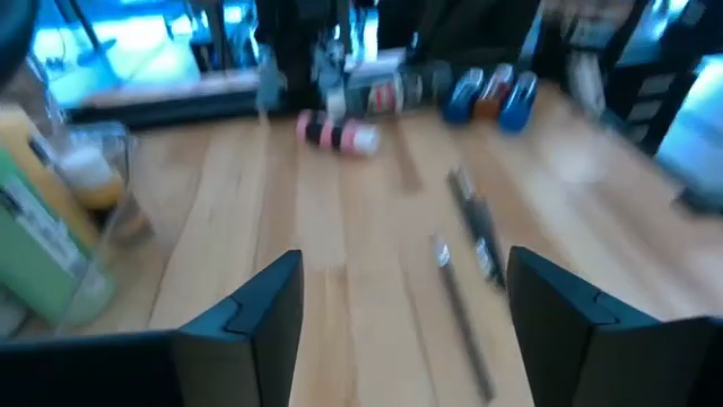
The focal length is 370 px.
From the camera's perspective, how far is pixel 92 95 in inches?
25.03

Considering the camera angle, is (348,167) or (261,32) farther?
(261,32)

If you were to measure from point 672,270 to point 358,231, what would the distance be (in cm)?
24.7

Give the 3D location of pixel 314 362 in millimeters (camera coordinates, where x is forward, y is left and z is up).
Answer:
(243, 33, -103)

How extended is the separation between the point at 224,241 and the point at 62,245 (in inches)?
4.66

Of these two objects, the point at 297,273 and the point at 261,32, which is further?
the point at 261,32

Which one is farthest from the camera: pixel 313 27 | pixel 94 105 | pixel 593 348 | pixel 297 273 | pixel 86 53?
pixel 86 53

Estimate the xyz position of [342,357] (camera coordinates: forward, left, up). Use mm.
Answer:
(244, 14, -101)

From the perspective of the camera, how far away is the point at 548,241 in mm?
306

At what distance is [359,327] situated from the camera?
260 millimetres

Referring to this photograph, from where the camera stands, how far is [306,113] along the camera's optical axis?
515 millimetres

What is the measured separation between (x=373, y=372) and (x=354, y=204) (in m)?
0.17

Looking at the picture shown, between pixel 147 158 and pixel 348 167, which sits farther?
pixel 147 158

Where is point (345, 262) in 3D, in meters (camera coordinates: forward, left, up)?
(0.307, 0.016, -0.047)

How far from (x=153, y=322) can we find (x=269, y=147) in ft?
0.82

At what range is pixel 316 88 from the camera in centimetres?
50.5

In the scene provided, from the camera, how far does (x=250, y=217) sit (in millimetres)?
362

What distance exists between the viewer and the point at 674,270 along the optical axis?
0.27 meters

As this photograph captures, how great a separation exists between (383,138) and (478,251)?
0.21 metres

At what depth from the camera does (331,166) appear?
41.8cm

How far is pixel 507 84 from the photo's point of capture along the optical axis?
1.578 feet

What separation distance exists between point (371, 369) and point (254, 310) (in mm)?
190

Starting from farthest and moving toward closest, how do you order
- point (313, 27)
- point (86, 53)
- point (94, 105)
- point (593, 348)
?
point (86, 53) → point (94, 105) → point (313, 27) → point (593, 348)
